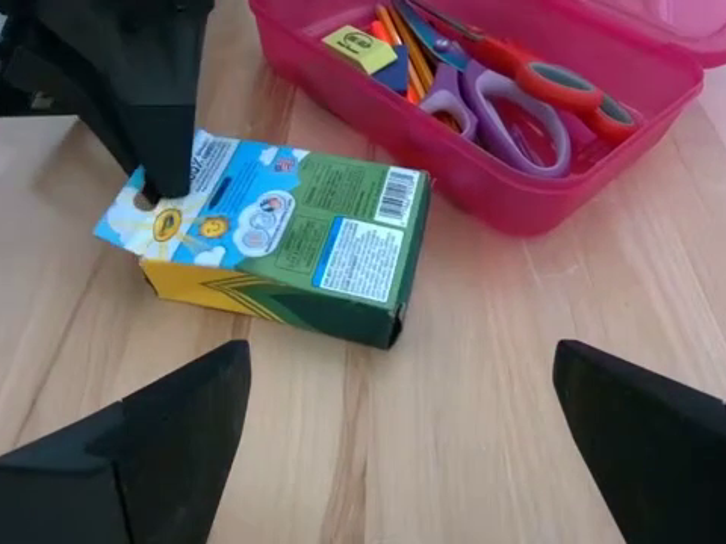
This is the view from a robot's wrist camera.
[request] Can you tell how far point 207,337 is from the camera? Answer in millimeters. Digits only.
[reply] 187
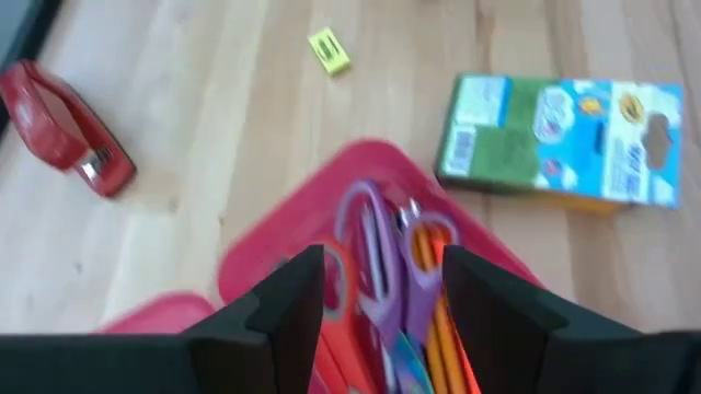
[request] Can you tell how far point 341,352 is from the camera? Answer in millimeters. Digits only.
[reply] 193
